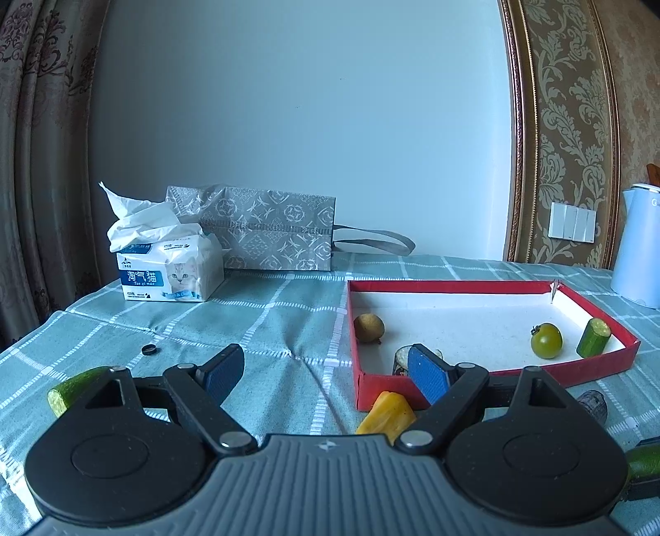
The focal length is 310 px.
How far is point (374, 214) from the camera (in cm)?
75.0
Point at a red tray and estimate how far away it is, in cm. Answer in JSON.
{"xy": [517, 330], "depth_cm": 30.3}
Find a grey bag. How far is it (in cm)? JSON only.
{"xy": [268, 229], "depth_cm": 47.9}
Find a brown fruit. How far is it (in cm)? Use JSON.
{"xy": [368, 327], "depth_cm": 28.0}
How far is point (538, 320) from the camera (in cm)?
32.1
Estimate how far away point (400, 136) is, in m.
0.68
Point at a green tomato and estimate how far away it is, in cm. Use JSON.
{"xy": [546, 340], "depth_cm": 24.2}
